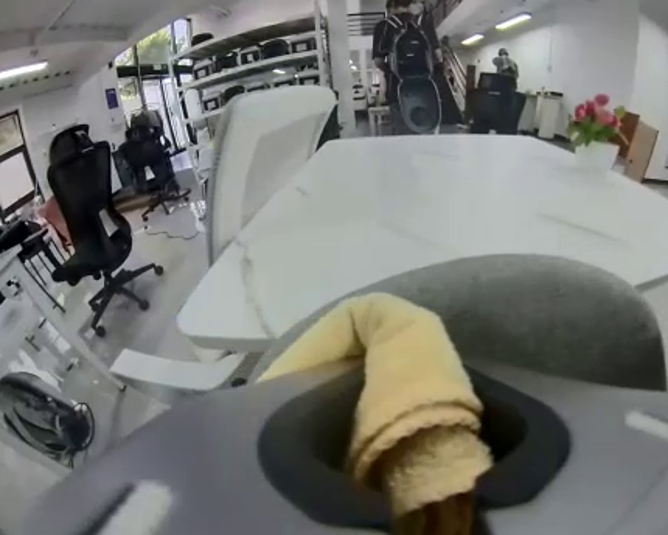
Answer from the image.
Query: Which sits further from the lens, the surface at x=227, y=339 or the surface at x=280, y=220? Answer in a sentence.
Result: In terms of distance to the camera, between the surface at x=280, y=220 and the surface at x=227, y=339 the larger belongs to the surface at x=280, y=220.
Query: What is the distance between the camera and the surface at x=219, y=67? Answer in a sentence.
Result: The distance from the camera to the surface at x=219, y=67 is 2.249 m.
Query: Where along the depth axis is the surface at x=446, y=199, counting from the camera? Answer in a sentence.
Result: Along the camera's viewing axis, the surface at x=446, y=199 is 0.251 m out.
Query: depth from camera for the surface at x=552, y=224
Answer in a sentence.
Result: Looking through the camera, the surface at x=552, y=224 is about 0.170 m away.
Query: Which sits in front relative to the camera, the surface at x=275, y=232 or the surface at x=208, y=70? Answer in a sentence.
Result: The nearer to the camera, of the surface at x=275, y=232 and the surface at x=208, y=70, is the surface at x=275, y=232.
Query: How far is the surface at x=227, y=339 located from the surface at x=280, y=220? Answer in a sentence.
Result: The estimated distance from the surface at x=280, y=220 to the surface at x=227, y=339 is 0.162 m.
